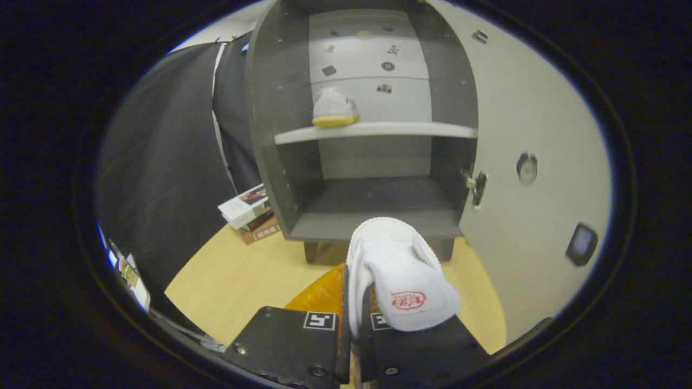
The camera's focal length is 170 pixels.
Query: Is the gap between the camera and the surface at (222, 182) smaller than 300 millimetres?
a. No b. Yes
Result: a
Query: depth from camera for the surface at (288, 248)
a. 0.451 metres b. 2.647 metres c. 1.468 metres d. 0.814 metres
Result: a
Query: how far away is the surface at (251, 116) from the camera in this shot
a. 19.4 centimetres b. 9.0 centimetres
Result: a
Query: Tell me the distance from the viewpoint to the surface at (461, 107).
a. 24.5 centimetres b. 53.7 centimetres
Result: a
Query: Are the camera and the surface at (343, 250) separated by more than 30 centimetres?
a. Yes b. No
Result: a
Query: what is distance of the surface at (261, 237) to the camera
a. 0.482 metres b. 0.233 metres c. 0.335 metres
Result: a
